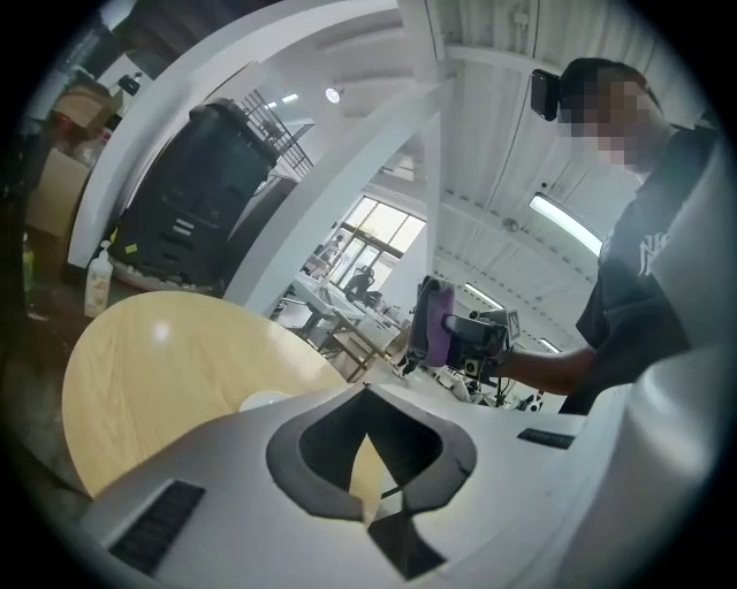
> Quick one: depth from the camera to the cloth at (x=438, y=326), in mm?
Roughly 243 mm from the viewpoint.
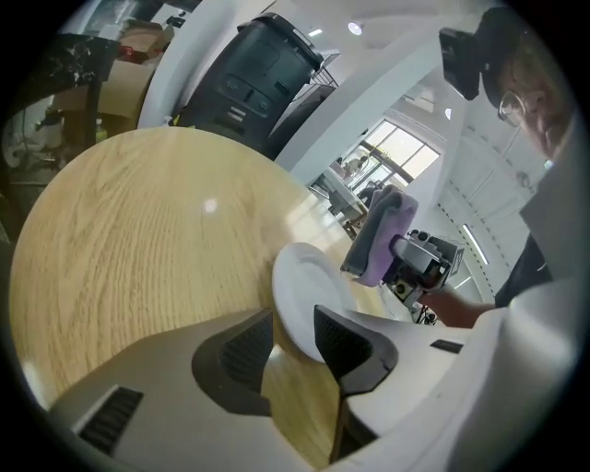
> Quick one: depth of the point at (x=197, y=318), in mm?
Roughly 96 mm from the viewpoint.
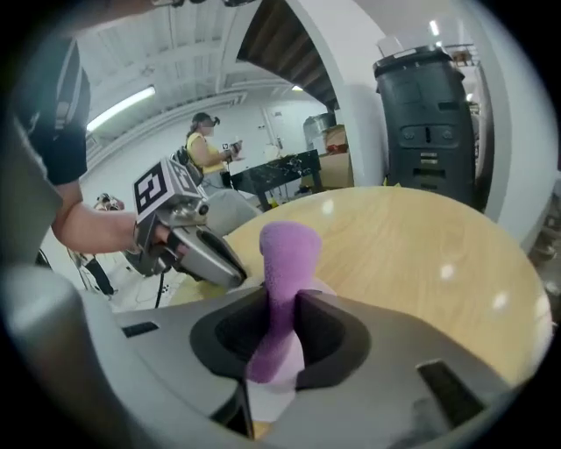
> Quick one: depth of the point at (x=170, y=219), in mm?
Roughly 130 mm from the viewpoint.
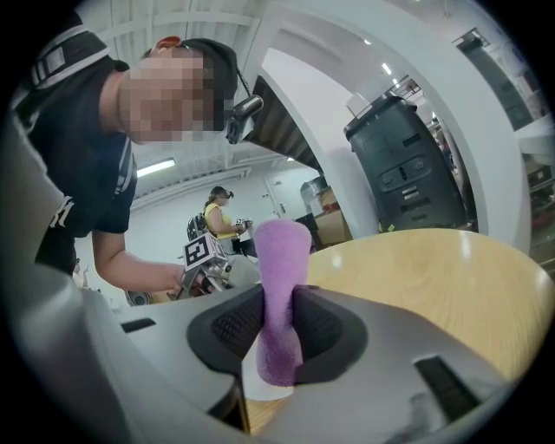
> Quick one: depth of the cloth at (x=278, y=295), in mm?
Roughly 98 mm from the viewpoint.
